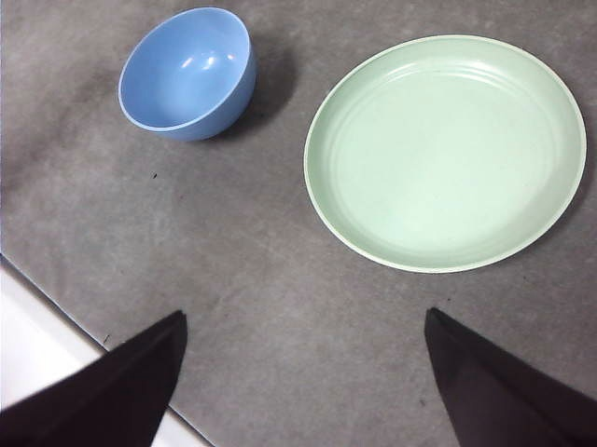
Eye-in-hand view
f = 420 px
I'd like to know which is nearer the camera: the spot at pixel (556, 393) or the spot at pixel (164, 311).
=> The spot at pixel (556, 393).
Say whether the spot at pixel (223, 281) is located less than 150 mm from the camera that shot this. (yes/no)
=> No.
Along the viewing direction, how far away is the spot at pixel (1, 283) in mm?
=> 429 mm.
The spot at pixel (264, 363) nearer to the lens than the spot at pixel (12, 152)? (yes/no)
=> Yes.
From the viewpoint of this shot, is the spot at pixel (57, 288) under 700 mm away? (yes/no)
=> Yes.
